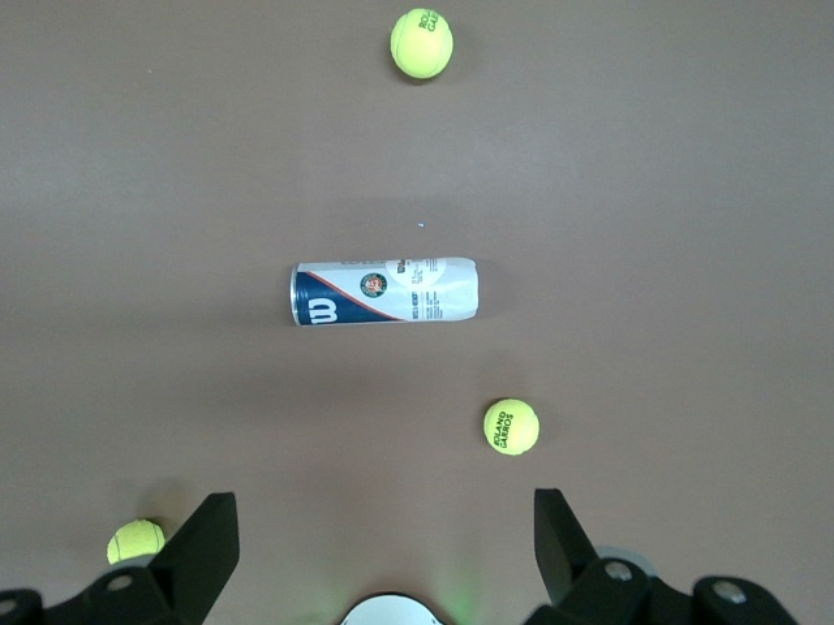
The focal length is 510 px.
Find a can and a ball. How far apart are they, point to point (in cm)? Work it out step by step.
Can: at (407, 289), depth ~ 56.4 cm
Ball: at (421, 35), depth ~ 52.3 cm
Offset in the image plane ~ 26.4 cm
Depth offset = 56.4 - 52.3 = 4.1 cm
Distance = sqrt(offset in the image plane**2 + depth offset**2) = sqrt(26.4**2 + 4.1**2) = 26.7 cm
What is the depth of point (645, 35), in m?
0.580
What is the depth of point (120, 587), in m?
0.101
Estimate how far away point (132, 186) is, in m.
0.609
